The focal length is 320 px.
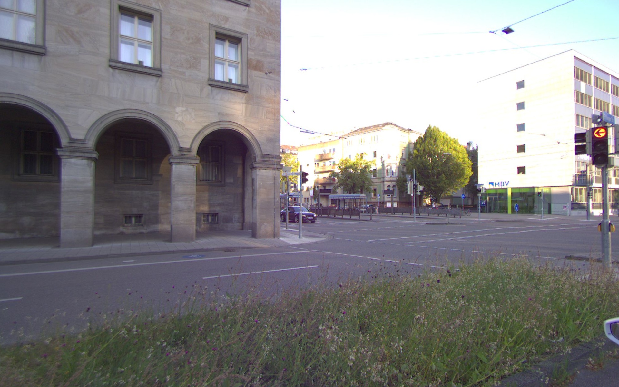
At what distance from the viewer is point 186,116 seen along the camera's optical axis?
13.3 m

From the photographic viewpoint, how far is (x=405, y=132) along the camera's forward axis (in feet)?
220

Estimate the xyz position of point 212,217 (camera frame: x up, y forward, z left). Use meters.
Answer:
(-1.13, 17.30, 5.40)

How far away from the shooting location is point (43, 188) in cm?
1357

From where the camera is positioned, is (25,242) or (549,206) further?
(549,206)

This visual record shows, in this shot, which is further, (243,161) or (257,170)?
(243,161)

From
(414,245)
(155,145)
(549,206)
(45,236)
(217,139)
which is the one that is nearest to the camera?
(414,245)

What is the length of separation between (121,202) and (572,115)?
5766cm

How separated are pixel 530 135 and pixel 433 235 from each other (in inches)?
1774

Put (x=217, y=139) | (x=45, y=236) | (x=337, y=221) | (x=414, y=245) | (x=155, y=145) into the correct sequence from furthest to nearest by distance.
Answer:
1. (x=337, y=221)
2. (x=217, y=139)
3. (x=155, y=145)
4. (x=45, y=236)
5. (x=414, y=245)

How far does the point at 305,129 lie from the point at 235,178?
15.9 m

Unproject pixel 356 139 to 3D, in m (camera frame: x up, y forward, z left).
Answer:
(11.76, 69.08, -9.60)

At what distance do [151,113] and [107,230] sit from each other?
19.7 ft

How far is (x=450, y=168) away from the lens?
181 ft

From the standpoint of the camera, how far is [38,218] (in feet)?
44.2

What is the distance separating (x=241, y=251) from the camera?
1116 centimetres

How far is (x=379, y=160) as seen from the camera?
212ft

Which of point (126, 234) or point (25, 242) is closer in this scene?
point (25, 242)

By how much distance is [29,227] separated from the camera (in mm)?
13297

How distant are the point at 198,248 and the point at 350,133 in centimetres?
6122

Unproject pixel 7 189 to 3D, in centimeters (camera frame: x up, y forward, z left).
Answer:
(26, 1301, 1245)

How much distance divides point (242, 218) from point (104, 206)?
21.4 ft

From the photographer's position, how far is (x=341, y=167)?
2491 inches
